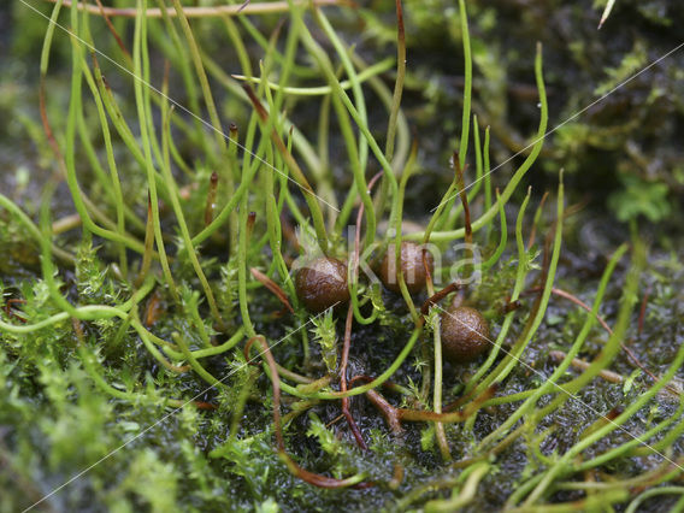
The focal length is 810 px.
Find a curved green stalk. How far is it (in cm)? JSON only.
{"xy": [517, 174], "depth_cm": 4.1}
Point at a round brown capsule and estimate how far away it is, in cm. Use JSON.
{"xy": [323, 284], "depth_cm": 4.2}
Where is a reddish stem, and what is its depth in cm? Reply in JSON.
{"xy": [346, 379], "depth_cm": 4.3}
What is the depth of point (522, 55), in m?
0.058
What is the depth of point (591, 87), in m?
0.056
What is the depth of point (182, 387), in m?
0.042
